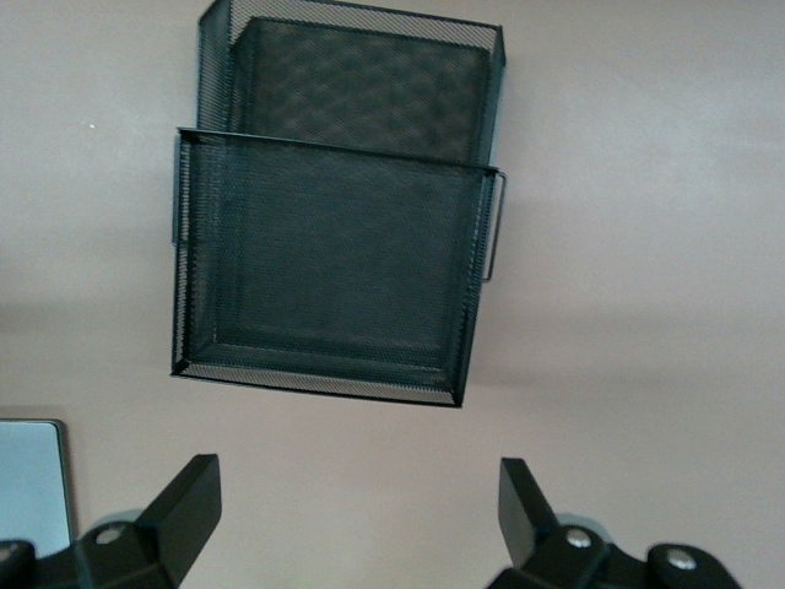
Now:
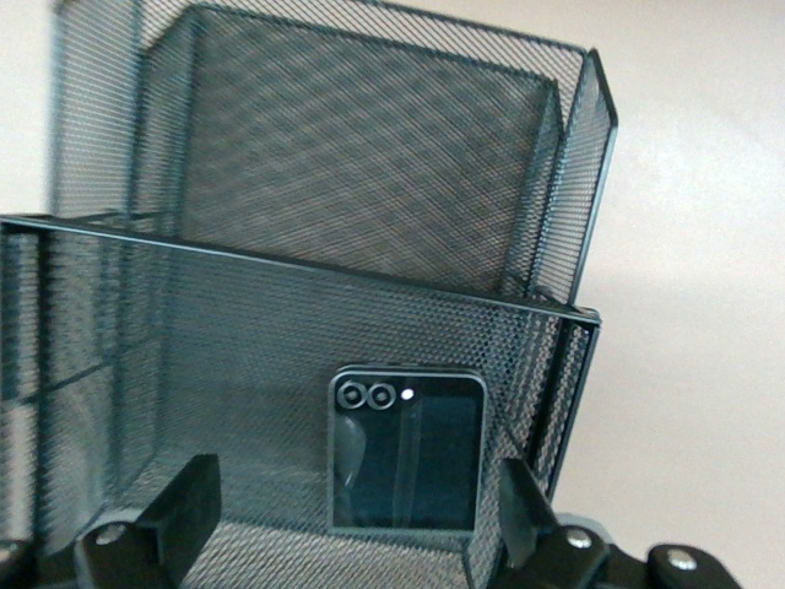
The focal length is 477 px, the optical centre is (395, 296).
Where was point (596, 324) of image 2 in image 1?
[498, 172]
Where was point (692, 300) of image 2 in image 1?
[600, 196]
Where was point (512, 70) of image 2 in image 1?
[461, 45]
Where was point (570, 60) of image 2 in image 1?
[489, 34]
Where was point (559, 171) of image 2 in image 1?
[488, 103]
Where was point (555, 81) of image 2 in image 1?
[489, 51]
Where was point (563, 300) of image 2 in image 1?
[486, 171]
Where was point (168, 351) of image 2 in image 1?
[246, 242]
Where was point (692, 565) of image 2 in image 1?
on the gripper
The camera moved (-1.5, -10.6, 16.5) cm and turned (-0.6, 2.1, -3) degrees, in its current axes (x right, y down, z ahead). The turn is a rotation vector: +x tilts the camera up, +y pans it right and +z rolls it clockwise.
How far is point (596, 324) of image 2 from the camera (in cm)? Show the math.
Match in image 1: (498, 172)
Lens distortion: small
Corrected for the turn = (498, 172) rotated by (0.6, -2.1, 3) degrees = (487, 173)
Shift in y = 173 - 324 = -151 px
Pixels from centre = 173 - 296 = -123 px
Depth = (focal length * move down - pixels from centre * move ahead) / shift = (477 * (-10.6) - (-123) * 16.5) / (-151) = (-5056.2 - (-2029.5)) / (-151) = -3026.7 / (-151) = 20.0 cm
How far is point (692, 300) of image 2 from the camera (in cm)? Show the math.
Match in image 1: (600, 196)
Lens distortion: small
Corrected for the turn = (600, 196) rotated by (0.6, -2.1, 3) degrees = (585, 203)
Shift in x = 585 - 692 = -107 px
Pixels from centre = 585 - 395 = 190 px
Depth = (focal length * move right - pixels from centre * move ahead) / shift = (477 * (-1.5) - 190 * 16.5) / (-107) = (-715.5 - 3135) / (-107) = -3850.5 / (-107) = 36.0 cm
